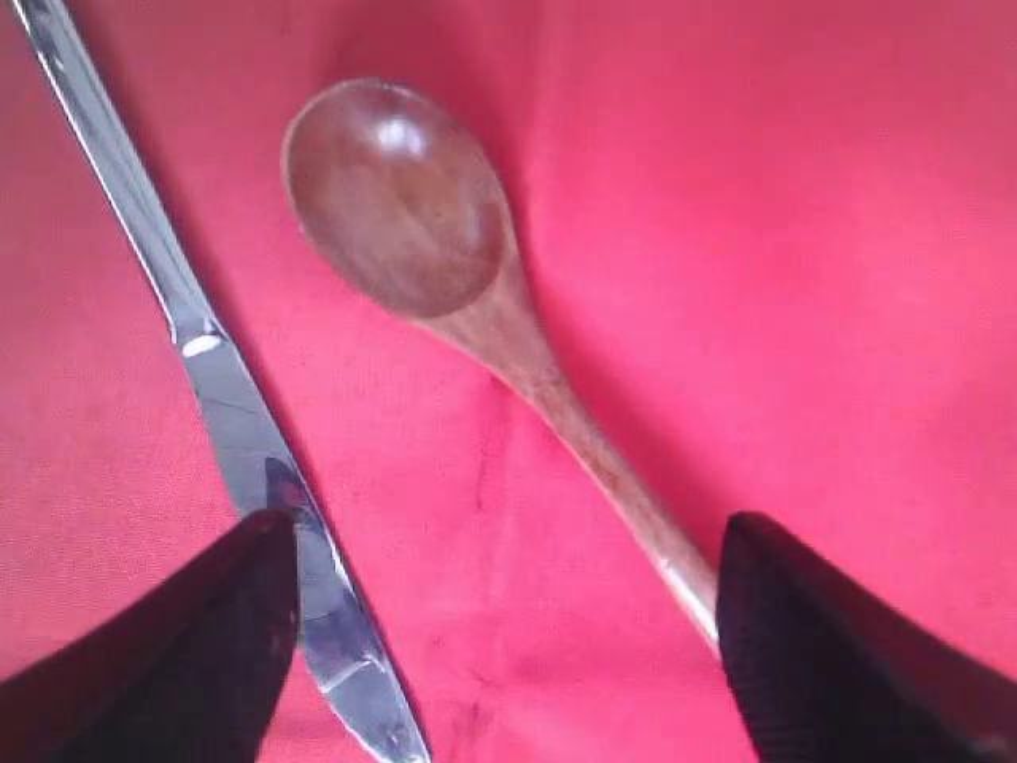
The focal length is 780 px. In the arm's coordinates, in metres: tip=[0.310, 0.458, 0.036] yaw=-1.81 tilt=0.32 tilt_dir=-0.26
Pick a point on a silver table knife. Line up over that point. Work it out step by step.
Silver table knife: at (347, 658)
Spot straight below the gripper: (496, 492)
Offset right in the image ≈ -0.031 m
Offset up in the image ≈ -0.034 m
Image right, in the arm's axes = (cos(yaw), sin(yaw)) = (cos(-1.81), sin(-1.81)) = (-0.237, -0.972)
Image up, in the arm's axes = (-sin(yaw), cos(yaw)) = (0.972, -0.237)
Move = offset right × image right + offset up × image up = -0.031 × (-0.237, -0.972) + (-0.034) × (0.972, -0.237) = (-0.026, 0.038) m
New position = tip + move = (0.310, 0.458) + (-0.026, 0.038) = (0.284, 0.496) m
Distance to move = √((-0.026)² + 0.038²) = 0.046 m
Already lined up (within 0.02 m)? 0.046 ≥ 0.02, so no
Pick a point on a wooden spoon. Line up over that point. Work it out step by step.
Wooden spoon: at (398, 194)
Spot straight below the gripper: (496, 492)
Offset right in the image ≈ -0.022 m
Offset up in the image ≈ 0.062 m
Image right, in the arm's axes = (cos(yaw), sin(yaw)) = (cos(-1.81), sin(-1.81)) = (-0.237, -0.972)
Image up, in the arm's axes = (-sin(yaw), cos(yaw)) = (0.972, -0.237)
Move = offset right × image right + offset up × image up = -0.022 × (-0.237, -0.972) + 0.062 × (0.972, -0.237) = (0.065, 0.007) m
New position = tip + move = (0.310, 0.458) + (0.065, 0.007) = (0.375, 0.465) m
Distance to move = √(0.065² + 0.007²) = 0.065 m
Already lined up (within 0.02 m)? 0.065 ≥ 0.02, so no
